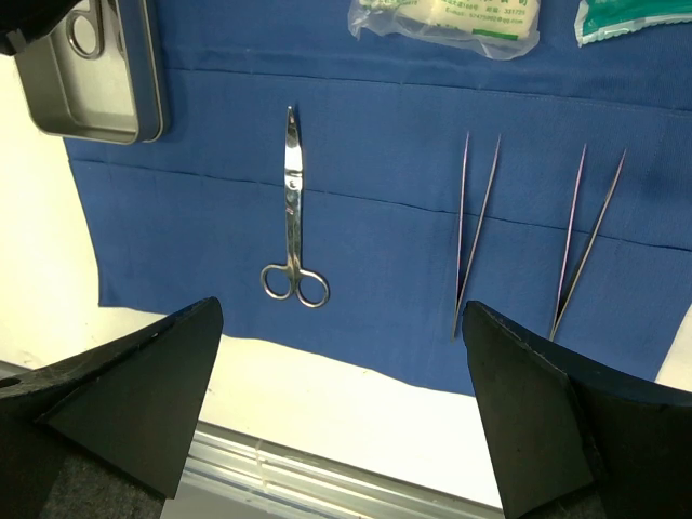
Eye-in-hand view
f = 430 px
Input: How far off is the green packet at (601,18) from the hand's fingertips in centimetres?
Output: 16.4 cm
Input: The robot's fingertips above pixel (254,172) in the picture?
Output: no
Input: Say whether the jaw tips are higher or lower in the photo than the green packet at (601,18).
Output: lower
